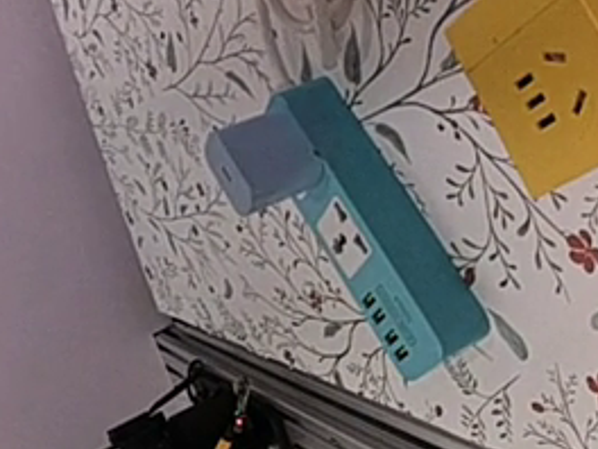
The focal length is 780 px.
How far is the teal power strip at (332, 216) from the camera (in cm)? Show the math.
Real size ≈ 14.6 cm
Edges: (265, 115), (433, 368)
Size in the image = √((433 - 265)² + (368 - 115)²) = 304 px
Depth = focal length × real size / size in the image = 780 × 14.6 / 304 = 37.5 cm
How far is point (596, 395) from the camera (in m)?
0.32
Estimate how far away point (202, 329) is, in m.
0.77
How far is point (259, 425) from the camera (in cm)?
68.3
